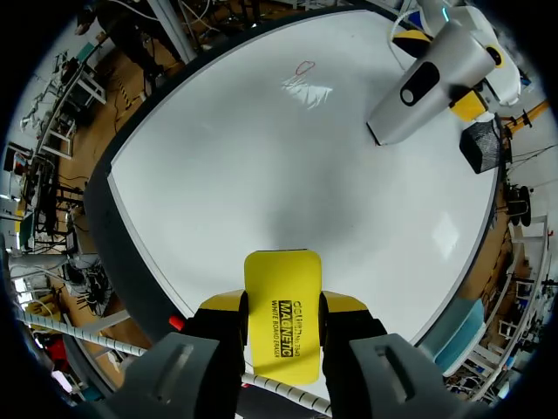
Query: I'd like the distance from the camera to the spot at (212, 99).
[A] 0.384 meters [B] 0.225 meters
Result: [B]
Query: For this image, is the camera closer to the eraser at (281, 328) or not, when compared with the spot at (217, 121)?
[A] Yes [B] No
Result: [A]
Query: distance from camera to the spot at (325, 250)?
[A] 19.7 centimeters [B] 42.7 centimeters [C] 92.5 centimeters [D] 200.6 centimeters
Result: [A]
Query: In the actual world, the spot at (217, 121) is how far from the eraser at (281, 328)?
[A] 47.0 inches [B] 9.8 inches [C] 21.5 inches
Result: [B]
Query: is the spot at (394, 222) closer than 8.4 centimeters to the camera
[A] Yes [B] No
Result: [B]
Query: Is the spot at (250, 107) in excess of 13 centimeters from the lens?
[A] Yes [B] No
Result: [A]
